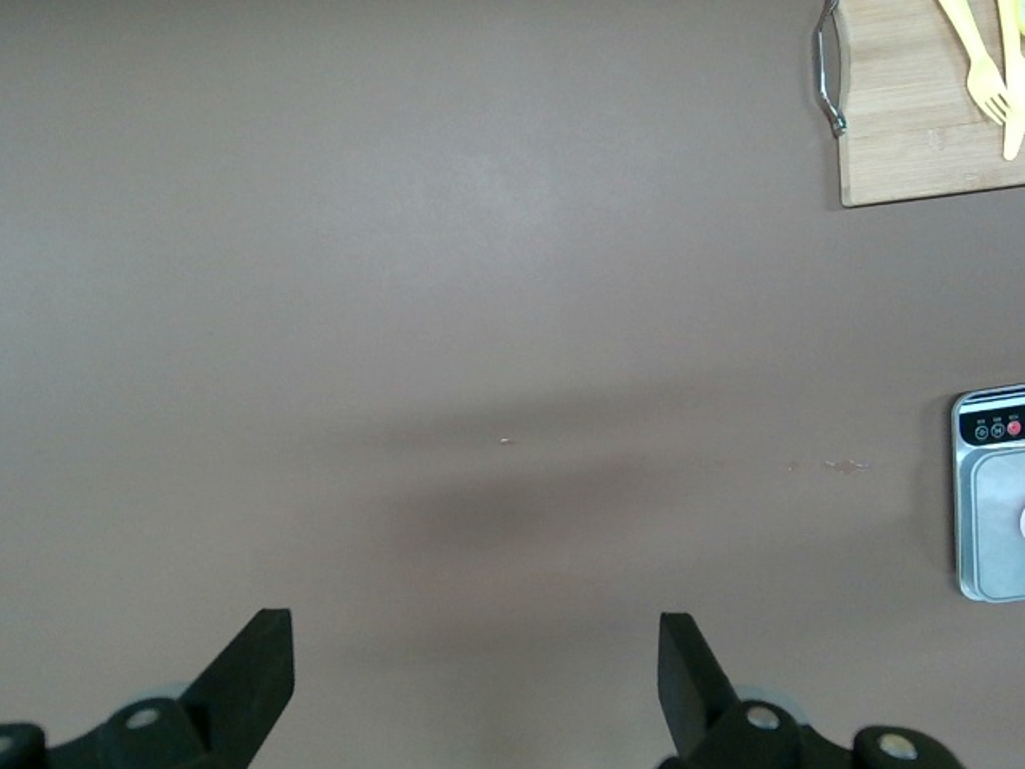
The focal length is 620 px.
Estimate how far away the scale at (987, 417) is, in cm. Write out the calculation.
Physical span ≈ 19.5 cm
Edge pixels: (988, 390), (988, 601)
Apparent span = 601 − 390 = 211 px
Distance = focal length × physical span / apparent span = 620 × 19.5 / 211 = 57.3 cm
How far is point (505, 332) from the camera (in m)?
0.555
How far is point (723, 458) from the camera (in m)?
0.576
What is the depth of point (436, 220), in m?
0.537
